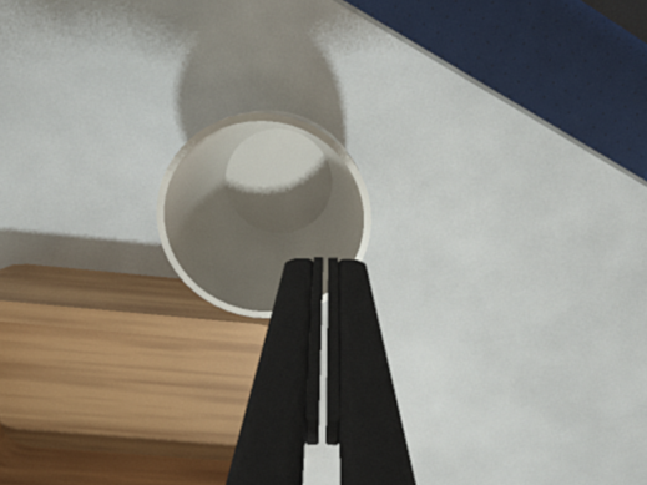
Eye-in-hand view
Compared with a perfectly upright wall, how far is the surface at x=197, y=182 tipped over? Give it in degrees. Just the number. 9
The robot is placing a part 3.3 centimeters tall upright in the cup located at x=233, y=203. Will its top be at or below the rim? Yes.
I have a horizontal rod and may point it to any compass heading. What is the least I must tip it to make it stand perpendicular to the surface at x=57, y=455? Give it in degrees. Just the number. 1
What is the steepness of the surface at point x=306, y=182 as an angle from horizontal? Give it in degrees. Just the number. 0
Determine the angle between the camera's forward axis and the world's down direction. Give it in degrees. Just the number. 20
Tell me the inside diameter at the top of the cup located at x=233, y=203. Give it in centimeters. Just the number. 5.6
